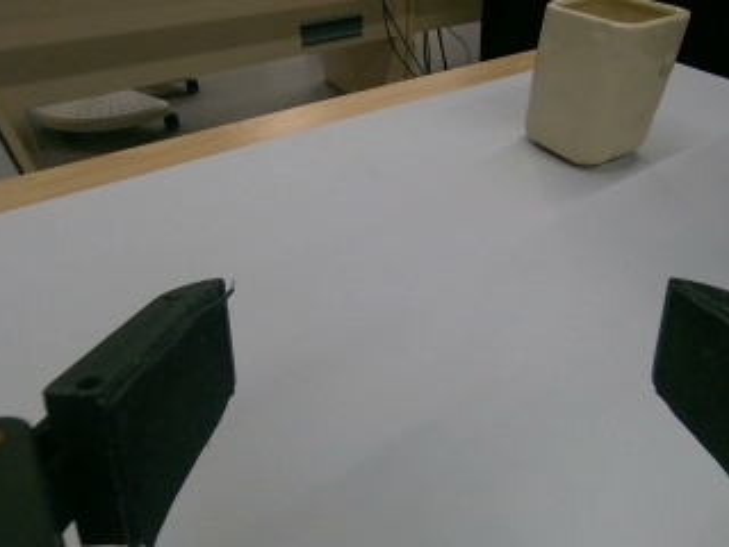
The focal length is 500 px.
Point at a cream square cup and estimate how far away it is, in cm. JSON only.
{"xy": [611, 39], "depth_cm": 32.7}
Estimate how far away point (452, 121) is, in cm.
45.6
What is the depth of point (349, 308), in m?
0.274
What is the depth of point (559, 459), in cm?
20.8
